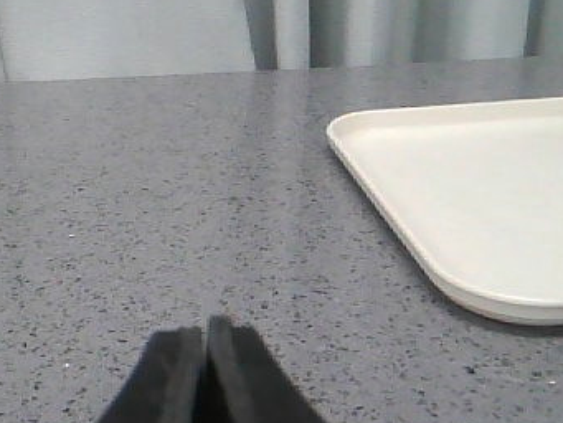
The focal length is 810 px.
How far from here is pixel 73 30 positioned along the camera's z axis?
0.579 metres

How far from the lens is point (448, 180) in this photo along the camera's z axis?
0.410m

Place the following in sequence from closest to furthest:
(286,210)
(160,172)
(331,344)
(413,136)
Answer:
1. (331,344)
2. (286,210)
3. (160,172)
4. (413,136)

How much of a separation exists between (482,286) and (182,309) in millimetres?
113

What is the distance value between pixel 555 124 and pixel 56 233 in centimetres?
29.6

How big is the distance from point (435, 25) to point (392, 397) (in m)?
0.464

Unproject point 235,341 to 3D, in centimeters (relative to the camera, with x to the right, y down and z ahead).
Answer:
(-0.7, 1.8, 11.4)

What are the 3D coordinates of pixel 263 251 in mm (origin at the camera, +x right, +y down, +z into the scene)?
(-8, 17, 340)

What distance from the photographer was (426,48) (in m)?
0.666

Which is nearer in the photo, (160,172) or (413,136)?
(160,172)

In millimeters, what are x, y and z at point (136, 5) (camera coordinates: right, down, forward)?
(-106, -150, 580)

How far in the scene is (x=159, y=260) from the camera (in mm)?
331

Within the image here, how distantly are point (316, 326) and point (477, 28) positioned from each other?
42.8 centimetres

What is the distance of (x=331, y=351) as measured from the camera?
0.274 metres

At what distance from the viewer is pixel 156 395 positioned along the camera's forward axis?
3.76 inches

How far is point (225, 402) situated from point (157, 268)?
23.3cm

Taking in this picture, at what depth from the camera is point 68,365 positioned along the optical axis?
0.262 metres

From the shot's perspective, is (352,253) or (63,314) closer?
(63,314)

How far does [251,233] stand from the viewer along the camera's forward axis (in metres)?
0.356

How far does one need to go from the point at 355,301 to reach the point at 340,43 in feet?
1.218

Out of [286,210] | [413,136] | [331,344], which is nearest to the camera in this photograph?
[331,344]

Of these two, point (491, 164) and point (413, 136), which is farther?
point (413, 136)

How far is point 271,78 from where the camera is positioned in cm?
59.8
